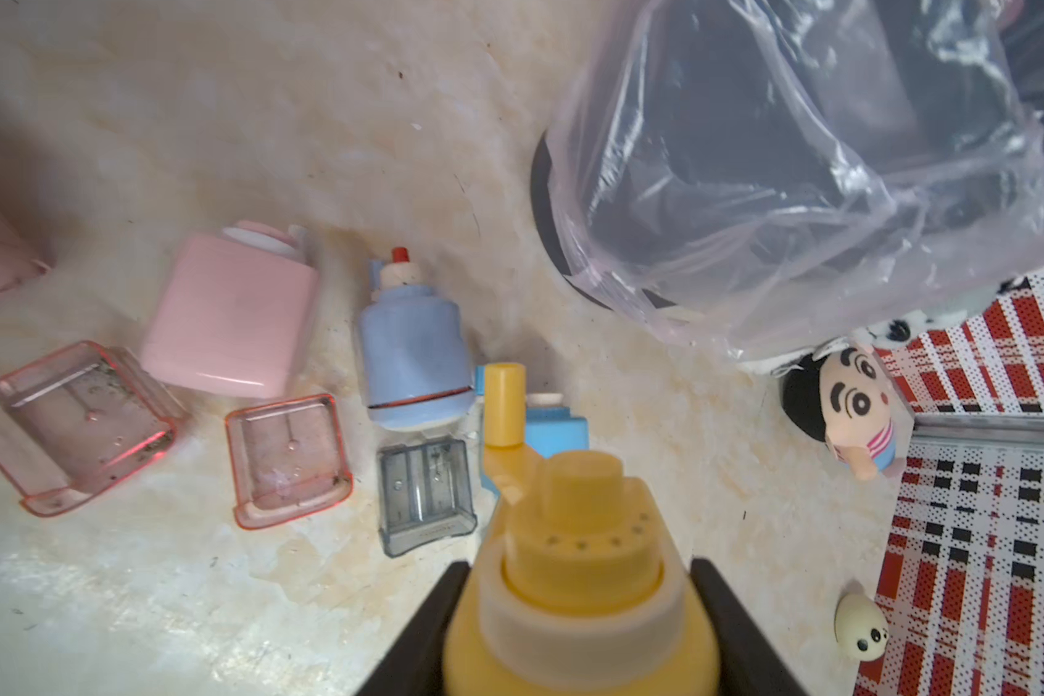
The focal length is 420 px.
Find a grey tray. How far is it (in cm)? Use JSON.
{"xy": [426, 494], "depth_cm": 29.5}
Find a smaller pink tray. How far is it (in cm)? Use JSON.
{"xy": [290, 459], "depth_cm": 25.6}
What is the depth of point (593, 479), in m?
0.07
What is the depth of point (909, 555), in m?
0.68
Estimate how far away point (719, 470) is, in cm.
45.6
